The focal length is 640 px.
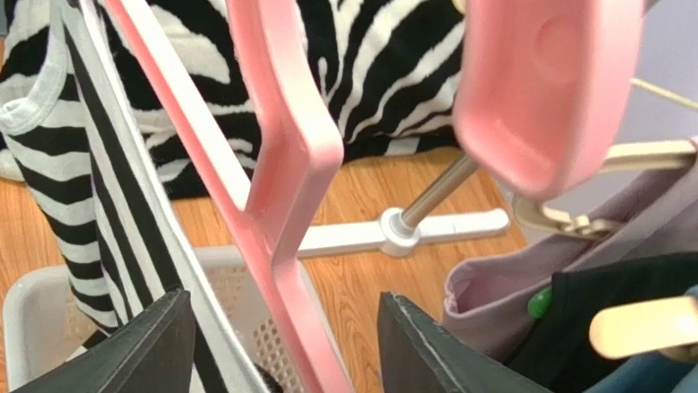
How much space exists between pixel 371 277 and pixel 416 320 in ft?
2.131

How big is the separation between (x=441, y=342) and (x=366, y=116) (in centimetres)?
70.2

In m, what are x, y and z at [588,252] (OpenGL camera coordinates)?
(0.139, -0.033, -0.385)

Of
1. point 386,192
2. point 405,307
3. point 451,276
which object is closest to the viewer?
point 405,307

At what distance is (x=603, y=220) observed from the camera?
15.01 inches

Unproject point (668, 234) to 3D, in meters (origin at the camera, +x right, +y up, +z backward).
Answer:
(0.179, -0.022, -0.373)

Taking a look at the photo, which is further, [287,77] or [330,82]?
[330,82]

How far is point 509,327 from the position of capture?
43.7 centimetres

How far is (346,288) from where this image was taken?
2.418 ft

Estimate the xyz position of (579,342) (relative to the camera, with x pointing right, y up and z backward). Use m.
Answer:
(0.135, -0.086, -0.384)

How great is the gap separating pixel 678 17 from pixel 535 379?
51.9cm

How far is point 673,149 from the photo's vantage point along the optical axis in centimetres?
31.8

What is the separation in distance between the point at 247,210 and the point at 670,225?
11.62 inches

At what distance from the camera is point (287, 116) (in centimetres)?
13.5

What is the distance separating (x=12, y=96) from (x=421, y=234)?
49.8cm

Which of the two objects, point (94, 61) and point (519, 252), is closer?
point (94, 61)

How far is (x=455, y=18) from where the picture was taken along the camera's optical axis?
796 millimetres

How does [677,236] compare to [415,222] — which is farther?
[415,222]

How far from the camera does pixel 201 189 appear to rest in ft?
2.360

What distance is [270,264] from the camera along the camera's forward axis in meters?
0.149

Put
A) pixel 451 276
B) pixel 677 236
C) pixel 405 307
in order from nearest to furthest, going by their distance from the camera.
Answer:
pixel 405 307, pixel 677 236, pixel 451 276

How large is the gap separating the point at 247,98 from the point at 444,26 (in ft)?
0.874

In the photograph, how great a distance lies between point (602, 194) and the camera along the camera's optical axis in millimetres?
394
